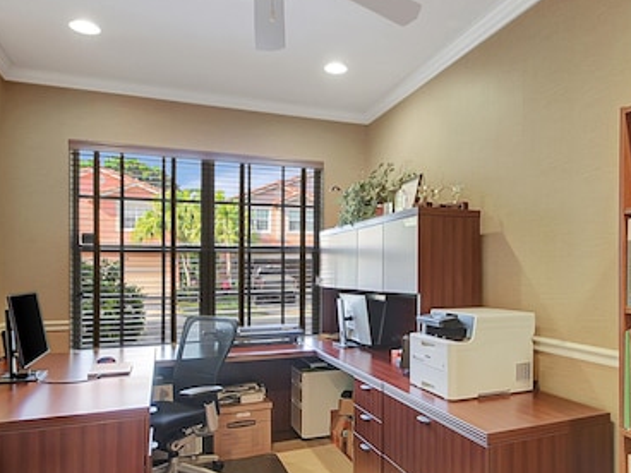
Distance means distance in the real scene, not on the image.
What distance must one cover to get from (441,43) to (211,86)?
1.96m

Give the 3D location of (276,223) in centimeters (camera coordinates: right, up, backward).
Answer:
(-32, 11, -498)

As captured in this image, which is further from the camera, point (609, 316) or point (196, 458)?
point (196, 458)

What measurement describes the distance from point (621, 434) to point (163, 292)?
3.85 meters

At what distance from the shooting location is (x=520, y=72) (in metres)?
2.74

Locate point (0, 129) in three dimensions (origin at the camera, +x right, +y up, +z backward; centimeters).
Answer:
(-221, 76, -430)

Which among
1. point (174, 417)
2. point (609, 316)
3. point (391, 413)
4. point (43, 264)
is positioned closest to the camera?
point (609, 316)

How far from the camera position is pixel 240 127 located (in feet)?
15.8

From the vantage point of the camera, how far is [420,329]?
2694 millimetres

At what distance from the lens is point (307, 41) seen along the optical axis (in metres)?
3.48

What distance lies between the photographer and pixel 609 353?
2.05 meters

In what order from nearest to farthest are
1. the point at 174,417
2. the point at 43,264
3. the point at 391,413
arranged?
the point at 391,413
the point at 174,417
the point at 43,264

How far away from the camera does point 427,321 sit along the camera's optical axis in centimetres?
258

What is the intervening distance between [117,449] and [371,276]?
183 centimetres

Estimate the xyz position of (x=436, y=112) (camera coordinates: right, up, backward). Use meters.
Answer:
(0.86, 0.87, -3.69)

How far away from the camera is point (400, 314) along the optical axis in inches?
148

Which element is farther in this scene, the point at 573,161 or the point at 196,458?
the point at 196,458

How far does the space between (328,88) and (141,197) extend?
179 centimetres

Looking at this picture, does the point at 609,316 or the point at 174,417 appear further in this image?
the point at 174,417

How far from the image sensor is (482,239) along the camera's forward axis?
306 cm

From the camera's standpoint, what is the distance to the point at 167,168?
4758mm

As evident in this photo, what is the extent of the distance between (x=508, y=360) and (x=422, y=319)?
0.48 m

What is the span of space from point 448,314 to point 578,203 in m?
0.80
